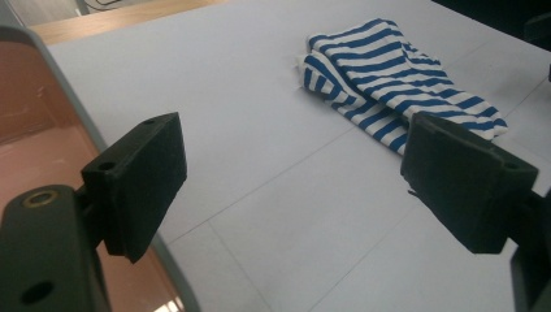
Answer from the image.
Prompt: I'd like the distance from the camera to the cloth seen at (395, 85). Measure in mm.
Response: 284

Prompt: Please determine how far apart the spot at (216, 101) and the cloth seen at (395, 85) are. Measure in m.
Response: 0.184

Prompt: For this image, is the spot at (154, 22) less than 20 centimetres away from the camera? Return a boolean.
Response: False

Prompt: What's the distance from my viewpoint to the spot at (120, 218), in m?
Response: 0.069

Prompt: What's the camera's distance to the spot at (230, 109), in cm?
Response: 28.6

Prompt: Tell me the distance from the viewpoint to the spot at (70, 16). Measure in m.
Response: 1.591

